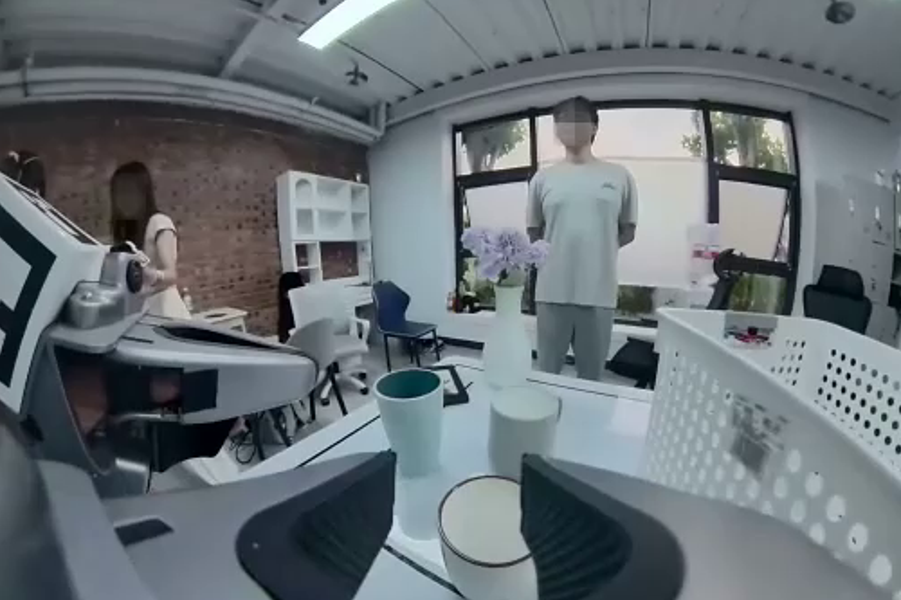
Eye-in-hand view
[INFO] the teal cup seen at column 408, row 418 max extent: 5 inches
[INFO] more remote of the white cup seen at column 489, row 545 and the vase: the vase
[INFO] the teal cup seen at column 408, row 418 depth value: 11 inches
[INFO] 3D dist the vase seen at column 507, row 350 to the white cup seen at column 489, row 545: 16 inches
